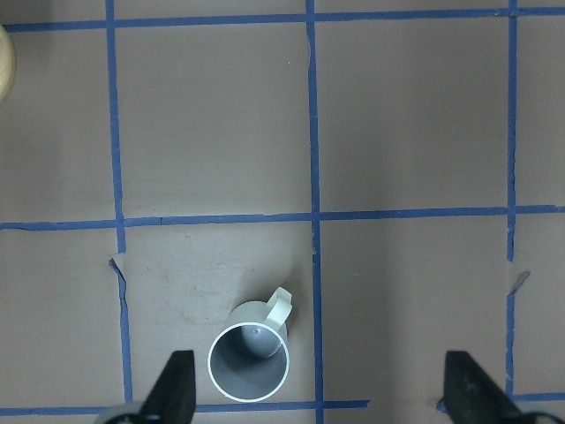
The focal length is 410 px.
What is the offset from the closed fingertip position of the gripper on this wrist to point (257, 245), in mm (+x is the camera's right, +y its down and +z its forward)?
(-46, -19, 345)

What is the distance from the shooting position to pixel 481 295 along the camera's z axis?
1.675 ft

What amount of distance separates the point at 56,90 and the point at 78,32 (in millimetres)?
74

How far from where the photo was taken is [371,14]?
490mm

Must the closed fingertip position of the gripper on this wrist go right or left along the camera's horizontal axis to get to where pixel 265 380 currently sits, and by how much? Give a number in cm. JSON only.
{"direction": "left", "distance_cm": 3.4}

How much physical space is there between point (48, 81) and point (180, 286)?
29.4 cm

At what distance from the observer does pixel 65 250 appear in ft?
1.653

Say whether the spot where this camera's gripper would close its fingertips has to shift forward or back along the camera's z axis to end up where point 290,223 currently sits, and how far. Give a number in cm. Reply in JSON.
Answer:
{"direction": "forward", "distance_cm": 34.3}

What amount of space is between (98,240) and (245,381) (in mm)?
246

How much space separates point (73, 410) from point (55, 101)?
38.5cm

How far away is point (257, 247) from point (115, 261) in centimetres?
17.6

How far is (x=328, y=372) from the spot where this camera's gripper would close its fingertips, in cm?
38.4

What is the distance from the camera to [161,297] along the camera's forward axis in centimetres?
50.8

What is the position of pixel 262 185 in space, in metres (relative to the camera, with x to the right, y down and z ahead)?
(-0.027, -0.034, 0.501)

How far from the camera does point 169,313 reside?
50.9 cm

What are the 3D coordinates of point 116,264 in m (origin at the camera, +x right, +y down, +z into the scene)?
(-0.207, 0.063, 0.505)

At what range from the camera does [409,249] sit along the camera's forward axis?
50.6 centimetres

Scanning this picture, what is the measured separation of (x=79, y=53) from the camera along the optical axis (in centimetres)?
49.0

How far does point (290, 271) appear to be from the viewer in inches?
19.96

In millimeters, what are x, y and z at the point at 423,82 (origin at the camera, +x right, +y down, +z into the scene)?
(167, -158, 495)

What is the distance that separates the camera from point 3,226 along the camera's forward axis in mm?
501

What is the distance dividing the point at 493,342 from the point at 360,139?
30.5 cm
